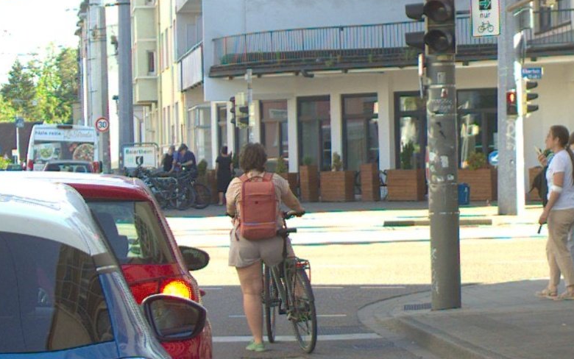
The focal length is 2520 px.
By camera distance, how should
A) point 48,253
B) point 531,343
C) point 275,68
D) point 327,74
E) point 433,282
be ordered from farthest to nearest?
point 327,74
point 275,68
point 433,282
point 531,343
point 48,253

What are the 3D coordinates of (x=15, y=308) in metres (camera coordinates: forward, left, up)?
(5.69, 0.61, -0.29)

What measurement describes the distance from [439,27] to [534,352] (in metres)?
56.9

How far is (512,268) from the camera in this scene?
102ft

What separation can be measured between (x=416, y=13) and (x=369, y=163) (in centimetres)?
505

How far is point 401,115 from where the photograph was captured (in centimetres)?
7061

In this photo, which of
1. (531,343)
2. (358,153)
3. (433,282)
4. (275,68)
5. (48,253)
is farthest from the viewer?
(358,153)

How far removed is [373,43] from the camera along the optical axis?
7429 centimetres

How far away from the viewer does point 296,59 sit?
73.9 m

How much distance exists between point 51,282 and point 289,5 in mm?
68403

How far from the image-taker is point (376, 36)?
244 ft

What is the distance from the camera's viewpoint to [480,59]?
65640 mm

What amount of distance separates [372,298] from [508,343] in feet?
24.9

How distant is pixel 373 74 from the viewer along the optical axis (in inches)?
2831

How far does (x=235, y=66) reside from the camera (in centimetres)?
7397

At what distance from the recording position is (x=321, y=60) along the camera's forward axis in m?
69.1

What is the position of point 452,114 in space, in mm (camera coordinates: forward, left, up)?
(69990, -4587, 1794)

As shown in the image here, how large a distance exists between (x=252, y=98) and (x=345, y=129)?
541 centimetres

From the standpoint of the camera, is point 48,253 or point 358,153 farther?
point 358,153

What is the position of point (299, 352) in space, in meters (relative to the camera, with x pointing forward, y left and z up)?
(20.28, -0.11, -1.38)

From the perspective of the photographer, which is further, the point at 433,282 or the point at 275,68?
the point at 275,68

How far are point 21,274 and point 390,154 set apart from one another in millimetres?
65966
